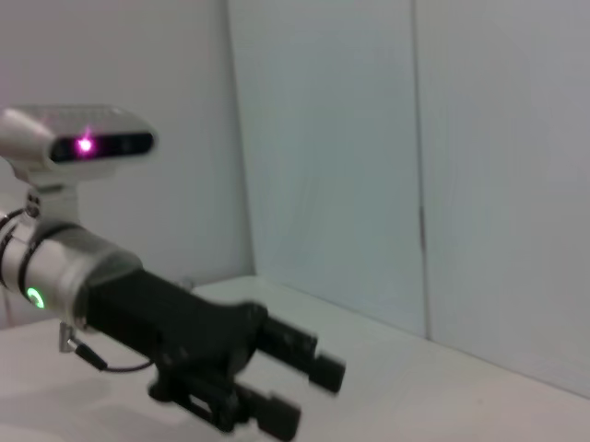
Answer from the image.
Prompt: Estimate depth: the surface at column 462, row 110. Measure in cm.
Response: roughly 55.4 centimeters

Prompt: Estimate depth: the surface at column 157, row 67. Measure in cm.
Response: roughly 82.6 centimeters

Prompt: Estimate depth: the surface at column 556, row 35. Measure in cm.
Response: roughly 46.8 centimeters

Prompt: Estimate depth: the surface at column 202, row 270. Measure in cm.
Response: roughly 91.5 centimeters

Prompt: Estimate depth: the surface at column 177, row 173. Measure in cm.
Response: roughly 86.6 centimeters

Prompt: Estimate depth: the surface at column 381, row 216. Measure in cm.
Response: roughly 67.4 centimeters

